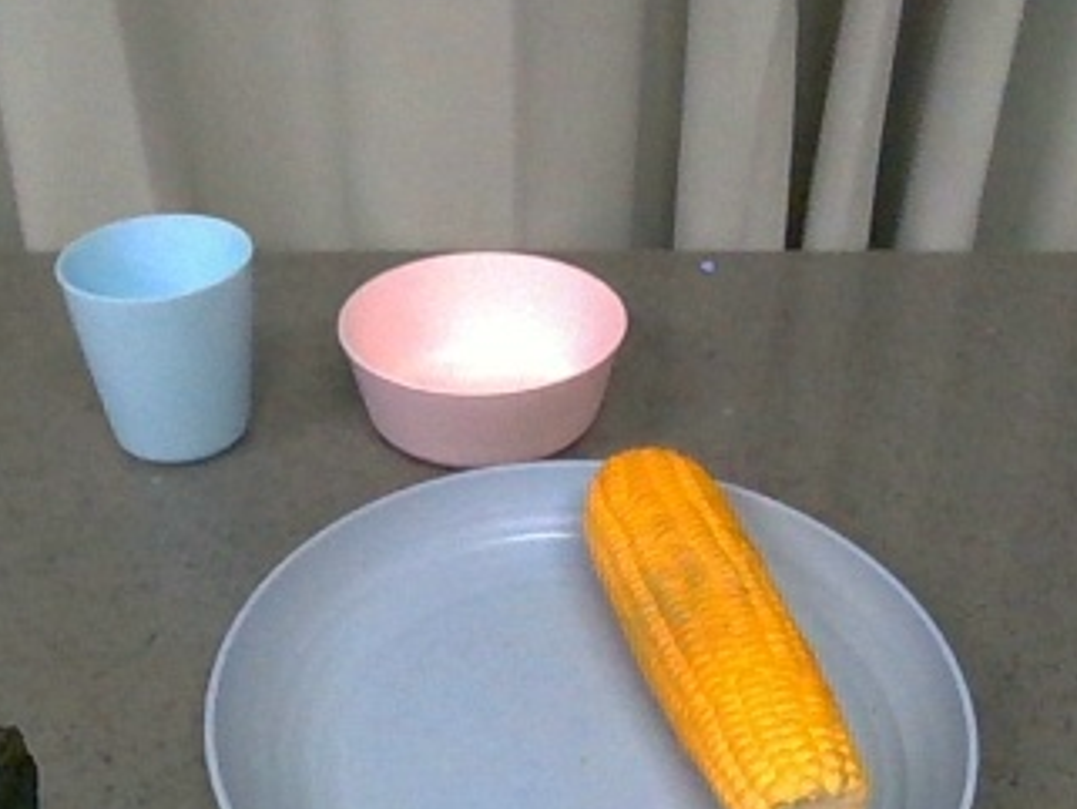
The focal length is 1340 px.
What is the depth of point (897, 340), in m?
0.639
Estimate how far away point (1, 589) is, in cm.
49.0
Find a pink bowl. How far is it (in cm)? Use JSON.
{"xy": [484, 350], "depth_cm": 60.8}
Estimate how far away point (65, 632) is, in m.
0.470
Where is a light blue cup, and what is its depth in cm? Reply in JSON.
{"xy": [186, 360], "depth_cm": 52.0}
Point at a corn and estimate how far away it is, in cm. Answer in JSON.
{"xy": [723, 652], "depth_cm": 38.3}
